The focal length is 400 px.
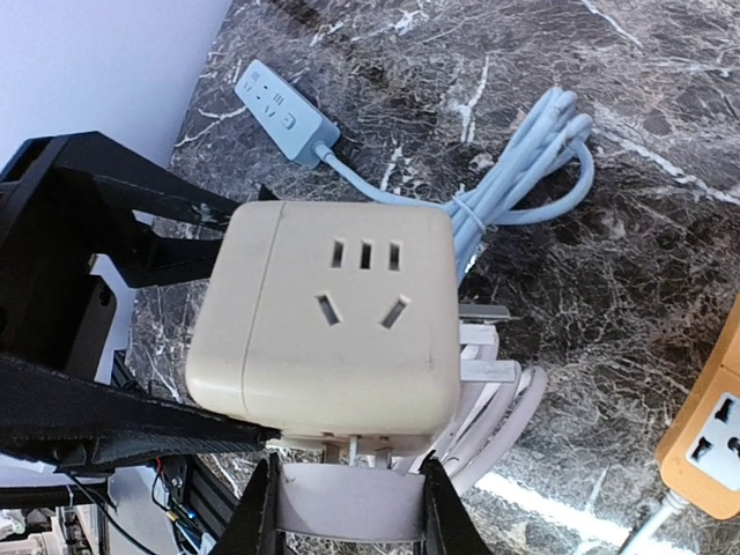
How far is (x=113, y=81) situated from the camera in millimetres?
471

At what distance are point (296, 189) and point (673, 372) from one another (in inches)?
12.08

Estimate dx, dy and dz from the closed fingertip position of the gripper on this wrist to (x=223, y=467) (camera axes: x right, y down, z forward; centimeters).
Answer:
(-13.6, 13.7, 25.6)

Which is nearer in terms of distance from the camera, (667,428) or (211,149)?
(667,428)

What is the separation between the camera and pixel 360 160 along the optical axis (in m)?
0.295

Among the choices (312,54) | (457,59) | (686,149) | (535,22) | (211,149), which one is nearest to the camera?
(686,149)

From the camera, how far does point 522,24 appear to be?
0.221 meters

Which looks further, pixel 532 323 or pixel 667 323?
pixel 532 323

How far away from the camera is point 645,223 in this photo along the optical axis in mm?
167

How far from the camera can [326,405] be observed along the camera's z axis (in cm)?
7.2

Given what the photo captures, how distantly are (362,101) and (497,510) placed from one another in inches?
12.15

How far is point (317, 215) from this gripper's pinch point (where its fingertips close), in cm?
6.8

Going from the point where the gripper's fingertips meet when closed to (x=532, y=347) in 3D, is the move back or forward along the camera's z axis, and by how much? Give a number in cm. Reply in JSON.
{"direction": "forward", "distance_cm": 10.5}

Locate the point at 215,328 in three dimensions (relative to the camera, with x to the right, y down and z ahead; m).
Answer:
(-0.030, 0.010, 0.078)

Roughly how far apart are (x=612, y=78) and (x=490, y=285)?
0.149 meters

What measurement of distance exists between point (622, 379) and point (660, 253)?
67 mm

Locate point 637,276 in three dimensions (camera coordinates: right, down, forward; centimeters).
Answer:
(14.1, -0.1, 16.7)

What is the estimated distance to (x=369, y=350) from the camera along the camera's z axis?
2.95 inches

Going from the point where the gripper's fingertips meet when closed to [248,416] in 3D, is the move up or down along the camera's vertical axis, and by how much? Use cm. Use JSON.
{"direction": "up", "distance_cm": 2.3}

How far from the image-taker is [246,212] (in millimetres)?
96

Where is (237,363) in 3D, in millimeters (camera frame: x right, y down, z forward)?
(-24, 17, 74)

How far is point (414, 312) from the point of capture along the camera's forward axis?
7.9cm

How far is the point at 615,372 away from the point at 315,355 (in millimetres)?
170

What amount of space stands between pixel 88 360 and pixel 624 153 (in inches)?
10.66

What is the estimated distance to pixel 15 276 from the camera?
82 mm

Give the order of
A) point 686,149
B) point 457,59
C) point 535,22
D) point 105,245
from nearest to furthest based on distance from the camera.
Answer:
point 105,245 < point 686,149 < point 535,22 < point 457,59
